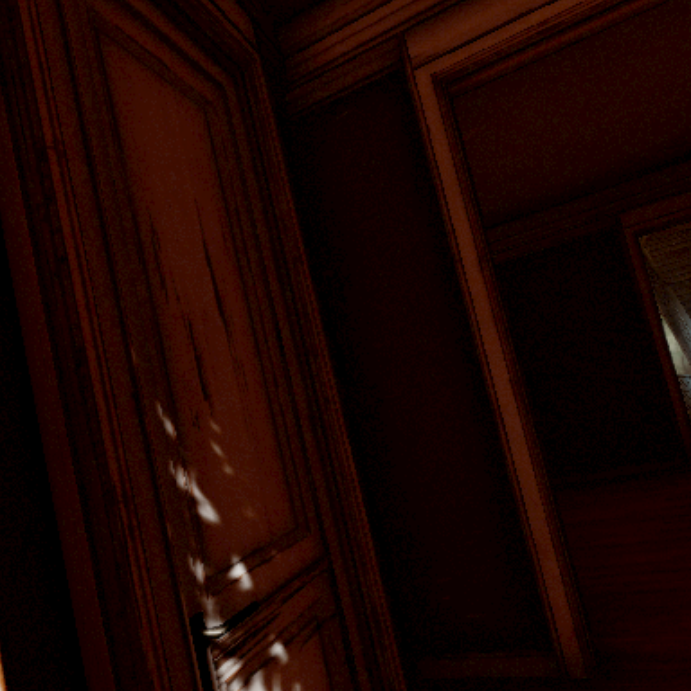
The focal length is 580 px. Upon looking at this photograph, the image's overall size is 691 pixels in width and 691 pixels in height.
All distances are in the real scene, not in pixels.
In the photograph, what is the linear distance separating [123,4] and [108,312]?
132 cm

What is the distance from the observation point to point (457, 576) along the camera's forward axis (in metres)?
3.14

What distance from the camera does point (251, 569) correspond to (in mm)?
1825

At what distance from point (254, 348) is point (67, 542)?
4.05ft

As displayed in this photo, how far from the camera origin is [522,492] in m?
3.01

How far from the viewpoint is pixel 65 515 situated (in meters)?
1.21

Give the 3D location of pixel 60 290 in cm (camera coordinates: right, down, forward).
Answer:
(-67, -13, 127)

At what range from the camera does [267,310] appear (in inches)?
98.1

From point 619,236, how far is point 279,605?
26.3 feet

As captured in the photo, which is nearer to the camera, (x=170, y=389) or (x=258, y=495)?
(x=170, y=389)

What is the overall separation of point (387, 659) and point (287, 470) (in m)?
0.95

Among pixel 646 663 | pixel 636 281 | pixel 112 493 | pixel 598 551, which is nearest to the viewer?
pixel 112 493

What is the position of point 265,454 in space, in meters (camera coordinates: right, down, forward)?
(-0.32, 0.42, 2.17)

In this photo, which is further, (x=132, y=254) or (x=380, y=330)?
(x=380, y=330)

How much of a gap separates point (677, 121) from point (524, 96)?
8.31 ft

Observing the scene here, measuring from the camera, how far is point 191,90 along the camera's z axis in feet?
7.89

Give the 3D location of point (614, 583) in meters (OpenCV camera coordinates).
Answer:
(1.80, 1.65, 4.11)

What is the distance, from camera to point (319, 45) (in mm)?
3470

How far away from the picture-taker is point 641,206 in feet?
27.7

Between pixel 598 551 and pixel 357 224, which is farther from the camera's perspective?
pixel 598 551

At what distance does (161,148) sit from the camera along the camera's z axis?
2070 millimetres

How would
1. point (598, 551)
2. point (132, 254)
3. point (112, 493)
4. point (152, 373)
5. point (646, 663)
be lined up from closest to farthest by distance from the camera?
point (112, 493) < point (152, 373) < point (132, 254) < point (646, 663) < point (598, 551)

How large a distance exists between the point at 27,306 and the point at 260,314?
120 centimetres
